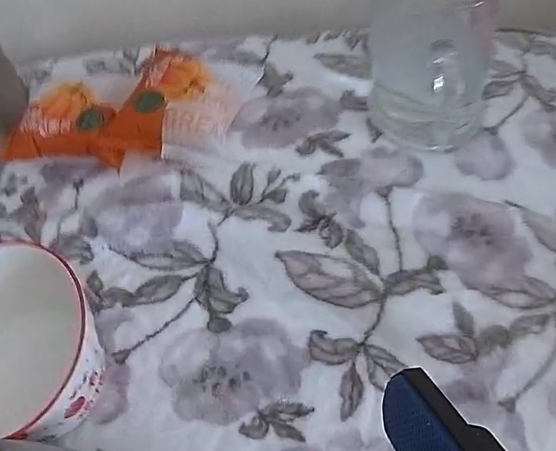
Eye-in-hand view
Is it the case that the point at (25, 304) lies farther from the camera than the point at (209, 175)? Reply YES or NO.
=> NO
Is the distance from the camera to the point at (174, 140) smaller than the distance from the camera to the point at (555, 378)? Reply YES or NO.
=> NO
Say the depth of the point at (199, 290). Use a full sentence.
=> From the viewpoint of this photo, the point at (199, 290) is 11.4 inches away.
Depth to the point at (517, 432), please. Use a full sentence.
=> In this image, the depth of the point at (517, 432) is roughly 8.8 inches.
what is distance of the point at (526, 315) to the camera
Use a full sentence.
=> The depth of the point at (526, 315) is 10.1 inches.
